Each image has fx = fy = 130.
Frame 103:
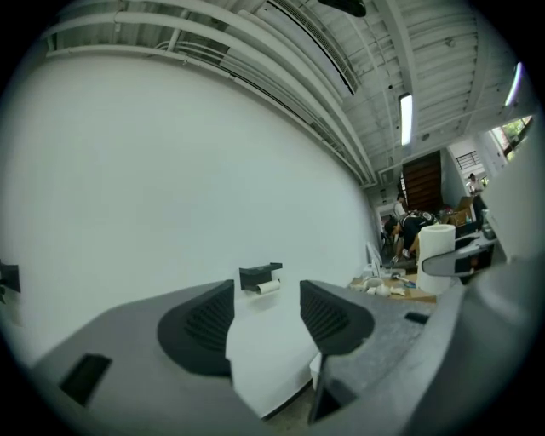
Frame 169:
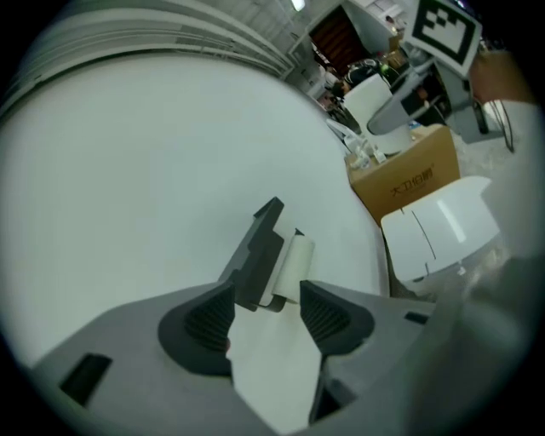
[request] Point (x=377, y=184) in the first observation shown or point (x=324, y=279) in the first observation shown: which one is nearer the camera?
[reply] point (x=324, y=279) in the first observation shown
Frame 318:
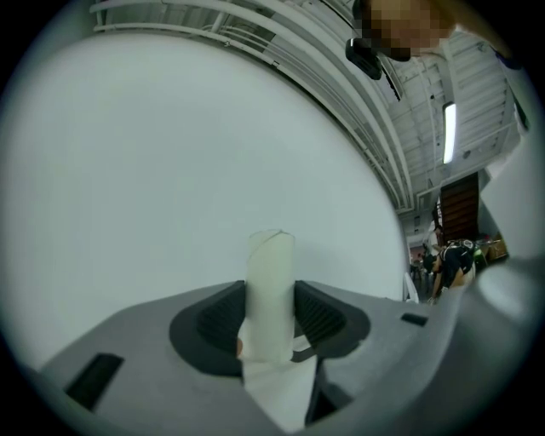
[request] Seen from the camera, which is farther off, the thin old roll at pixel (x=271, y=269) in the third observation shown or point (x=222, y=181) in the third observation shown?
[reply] point (x=222, y=181) in the third observation shown
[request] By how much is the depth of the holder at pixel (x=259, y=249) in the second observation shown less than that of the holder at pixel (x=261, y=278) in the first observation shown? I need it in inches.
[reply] 15.3
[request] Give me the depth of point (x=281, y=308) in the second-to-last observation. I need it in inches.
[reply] 5.8
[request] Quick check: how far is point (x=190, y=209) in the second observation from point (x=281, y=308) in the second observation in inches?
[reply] 8.8
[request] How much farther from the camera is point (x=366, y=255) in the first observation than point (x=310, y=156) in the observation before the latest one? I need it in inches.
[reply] 54.4
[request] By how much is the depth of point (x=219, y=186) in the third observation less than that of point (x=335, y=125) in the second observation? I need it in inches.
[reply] 56.7
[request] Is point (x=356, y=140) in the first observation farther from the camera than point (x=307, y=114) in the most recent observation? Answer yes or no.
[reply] yes
